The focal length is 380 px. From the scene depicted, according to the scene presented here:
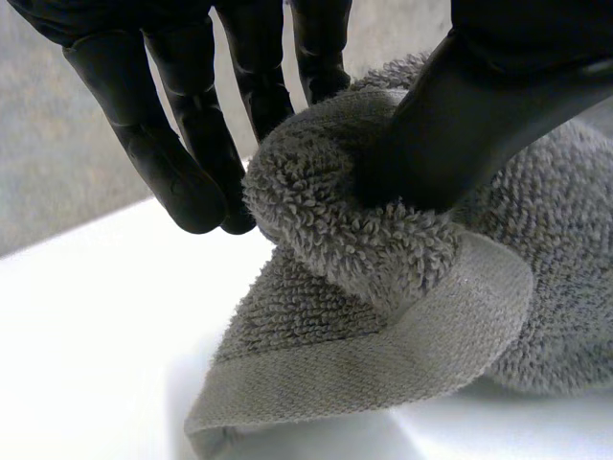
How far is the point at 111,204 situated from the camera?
602mm

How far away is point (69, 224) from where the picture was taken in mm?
586

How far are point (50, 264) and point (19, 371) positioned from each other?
204mm

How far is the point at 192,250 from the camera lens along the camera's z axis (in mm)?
452

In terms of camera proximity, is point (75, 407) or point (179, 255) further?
point (179, 255)

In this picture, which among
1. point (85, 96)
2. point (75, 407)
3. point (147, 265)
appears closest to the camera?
point (75, 407)

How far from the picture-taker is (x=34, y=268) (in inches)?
19.89

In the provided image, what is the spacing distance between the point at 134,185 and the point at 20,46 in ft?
0.740

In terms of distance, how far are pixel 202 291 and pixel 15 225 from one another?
1.242 ft

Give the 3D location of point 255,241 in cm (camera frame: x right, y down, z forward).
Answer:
(-6.0, 0.9, 43.4)

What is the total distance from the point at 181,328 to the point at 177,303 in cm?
3.9

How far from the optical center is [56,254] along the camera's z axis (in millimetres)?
526

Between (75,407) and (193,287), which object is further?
(193,287)

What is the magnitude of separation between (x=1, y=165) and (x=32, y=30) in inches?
7.35

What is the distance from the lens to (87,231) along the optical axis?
0.567 m

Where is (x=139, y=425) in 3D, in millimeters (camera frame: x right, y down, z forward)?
(-121, 138, 268)

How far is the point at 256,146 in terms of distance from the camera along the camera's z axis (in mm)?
672

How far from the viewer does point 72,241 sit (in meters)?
0.550

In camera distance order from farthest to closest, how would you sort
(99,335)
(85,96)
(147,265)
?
(85,96) > (147,265) > (99,335)

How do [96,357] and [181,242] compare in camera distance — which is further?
[181,242]

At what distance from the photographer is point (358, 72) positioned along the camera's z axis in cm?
70.7

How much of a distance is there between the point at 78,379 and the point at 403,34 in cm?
74.9

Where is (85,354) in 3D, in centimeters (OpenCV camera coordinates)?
(-20.4, 11.1, 34.2)
